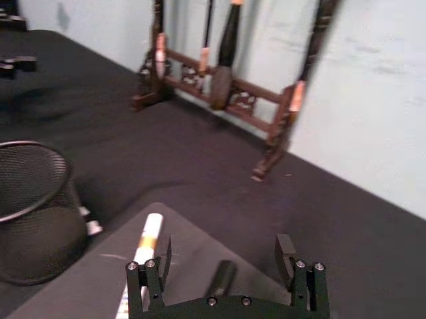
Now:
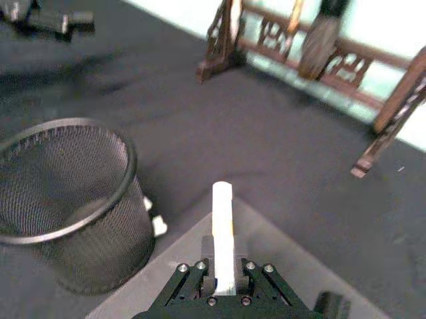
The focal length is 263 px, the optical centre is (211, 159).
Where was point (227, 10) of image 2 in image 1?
[153, 56]
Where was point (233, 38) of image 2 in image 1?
[160, 77]
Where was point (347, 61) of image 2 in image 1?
[243, 95]
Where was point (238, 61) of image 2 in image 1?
[169, 93]
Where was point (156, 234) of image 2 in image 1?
[91, 233]
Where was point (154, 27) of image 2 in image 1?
[95, 63]
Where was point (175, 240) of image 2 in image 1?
[108, 236]
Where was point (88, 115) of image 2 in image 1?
[30, 139]
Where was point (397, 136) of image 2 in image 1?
[288, 150]
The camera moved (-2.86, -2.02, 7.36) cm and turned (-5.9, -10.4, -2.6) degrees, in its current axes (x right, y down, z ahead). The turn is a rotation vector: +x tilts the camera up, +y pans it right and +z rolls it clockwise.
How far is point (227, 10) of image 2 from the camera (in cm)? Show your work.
In image 1: (153, 56)
Lens distortion: small
Corrected for the turn = (153, 56) rotated by (5.9, 10.4, 2.6) degrees = (206, 24)
Parallax in x = 206 - 227 = -21 px
Pixels from centre = 206 - 211 = -5 px
Depth = (focal length * move right - pixels from centre * move ahead) / parallax = (263 * (-2.86) - (-5) * 7.36) / (-21) = (-752.18 - (-36.8)) / (-21) = -715.38 / (-21) = 34.1 cm
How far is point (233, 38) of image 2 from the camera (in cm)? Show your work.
In image 1: (160, 77)
Lens distortion: small
Corrected for the turn = (160, 77) rotated by (5.9, 10.4, 2.6) degrees = (212, 47)
Parallax in x = 212 - 233 = -21 px
Pixels from centre = 212 - 211 = 1 px
Depth = (focal length * move right - pixels from centre * move ahead) / parallax = (263 * (-2.86) - 1 * 7.36) / (-21) = (-752.18 - 7.36) / (-21) = -759.54 / (-21) = 36.2 cm
